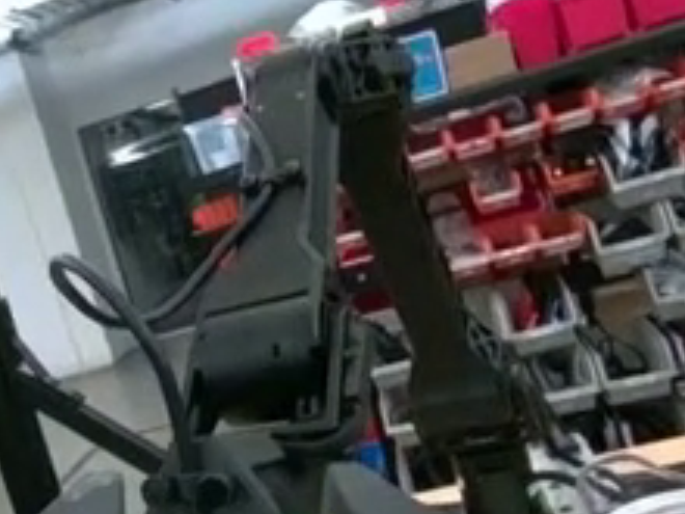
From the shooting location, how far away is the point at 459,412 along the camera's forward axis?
0.77 meters

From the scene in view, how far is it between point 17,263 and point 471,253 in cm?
302.5

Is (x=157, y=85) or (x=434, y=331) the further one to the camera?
(x=157, y=85)

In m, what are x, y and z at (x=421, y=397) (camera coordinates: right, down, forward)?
(0.054, 0.103, 0.761)

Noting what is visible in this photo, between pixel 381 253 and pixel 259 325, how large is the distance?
0.855 ft

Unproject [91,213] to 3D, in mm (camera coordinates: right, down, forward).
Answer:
(-1247, -223, 4908)

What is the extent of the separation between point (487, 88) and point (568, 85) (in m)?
0.17

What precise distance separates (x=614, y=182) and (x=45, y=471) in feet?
5.61

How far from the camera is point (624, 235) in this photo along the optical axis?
233.0 cm

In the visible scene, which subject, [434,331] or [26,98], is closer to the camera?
[434,331]

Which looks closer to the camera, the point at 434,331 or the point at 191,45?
the point at 434,331

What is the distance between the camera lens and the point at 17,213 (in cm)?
475.4

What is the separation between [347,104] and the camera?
1.980ft

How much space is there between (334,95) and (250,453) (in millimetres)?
255

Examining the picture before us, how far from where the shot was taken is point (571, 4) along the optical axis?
2276 mm

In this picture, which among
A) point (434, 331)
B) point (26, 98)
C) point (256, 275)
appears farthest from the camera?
point (26, 98)

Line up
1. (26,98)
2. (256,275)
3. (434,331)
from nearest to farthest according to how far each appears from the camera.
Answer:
1. (256,275)
2. (434,331)
3. (26,98)

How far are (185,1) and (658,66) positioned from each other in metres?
3.15

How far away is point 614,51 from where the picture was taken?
2.24 metres

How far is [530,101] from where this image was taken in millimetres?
2307

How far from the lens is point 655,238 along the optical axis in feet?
7.44

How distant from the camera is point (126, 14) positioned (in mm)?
4934

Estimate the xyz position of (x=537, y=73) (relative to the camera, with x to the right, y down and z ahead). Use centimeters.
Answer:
(37.9, -37.2, 223.1)
